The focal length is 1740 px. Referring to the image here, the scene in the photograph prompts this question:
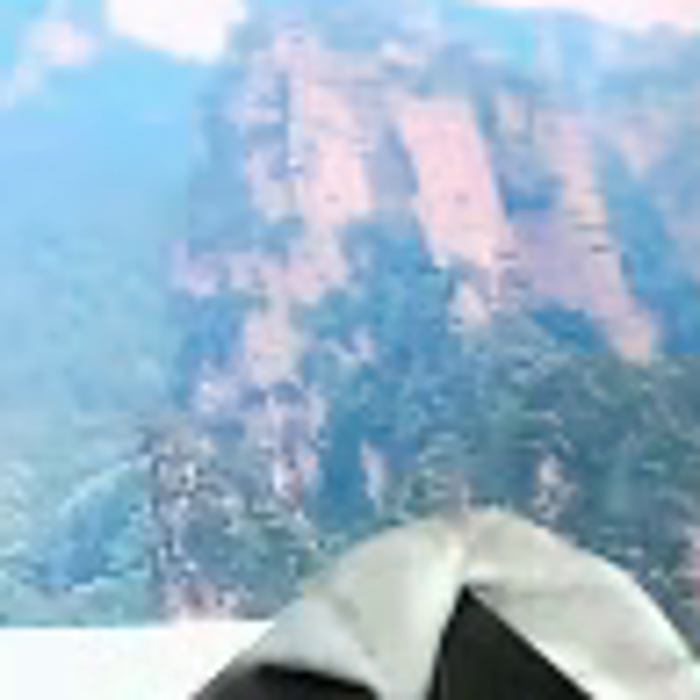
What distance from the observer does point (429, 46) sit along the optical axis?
29.76 inches

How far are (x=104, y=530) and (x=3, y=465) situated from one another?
0.125 ft

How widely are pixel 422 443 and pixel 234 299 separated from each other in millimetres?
86

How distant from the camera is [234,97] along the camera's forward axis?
0.694 metres

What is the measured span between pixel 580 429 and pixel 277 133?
0.551ft

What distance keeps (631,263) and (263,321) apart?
0.178 m

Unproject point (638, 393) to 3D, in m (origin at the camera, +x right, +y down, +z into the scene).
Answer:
(0.114, 0.017, 0.682)

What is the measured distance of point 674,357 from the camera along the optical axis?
2.298ft

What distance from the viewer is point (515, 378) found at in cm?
66.1

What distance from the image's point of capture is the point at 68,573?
21.25 inches

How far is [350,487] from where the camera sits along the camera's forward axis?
60.1cm

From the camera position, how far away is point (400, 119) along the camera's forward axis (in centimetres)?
72.3

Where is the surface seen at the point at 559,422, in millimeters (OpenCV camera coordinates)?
(79, 27, 656)

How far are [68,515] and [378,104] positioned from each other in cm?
25.3

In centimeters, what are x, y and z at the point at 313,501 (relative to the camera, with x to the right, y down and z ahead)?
(-1.2, 5.2, 59.1)

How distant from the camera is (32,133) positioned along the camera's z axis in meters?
0.643

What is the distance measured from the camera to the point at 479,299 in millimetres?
678

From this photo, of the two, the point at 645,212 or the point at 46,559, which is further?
the point at 645,212

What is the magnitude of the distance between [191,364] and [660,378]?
19.8cm
